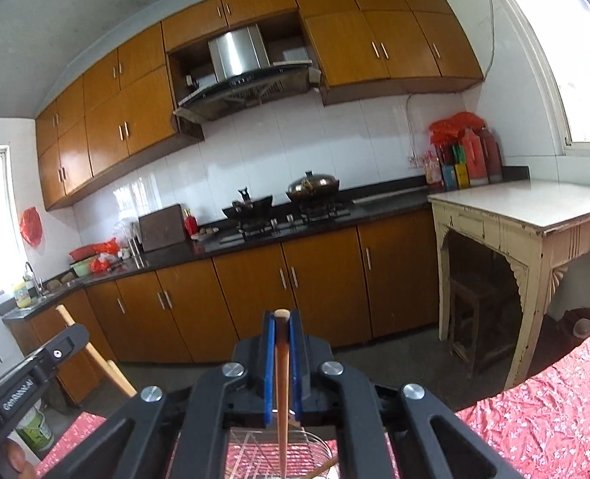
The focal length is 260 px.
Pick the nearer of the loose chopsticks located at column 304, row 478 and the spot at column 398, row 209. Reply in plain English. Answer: The loose chopsticks located at column 304, row 478, by the look of it.
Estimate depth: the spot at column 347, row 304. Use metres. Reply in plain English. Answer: 1.31 meters.
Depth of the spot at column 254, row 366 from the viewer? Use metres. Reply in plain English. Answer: I'd estimate 0.08 meters.
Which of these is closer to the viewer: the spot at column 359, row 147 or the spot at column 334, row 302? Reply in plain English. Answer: The spot at column 334, row 302 is closer.
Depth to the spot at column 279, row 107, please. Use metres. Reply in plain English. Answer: Approximately 1.63 meters.
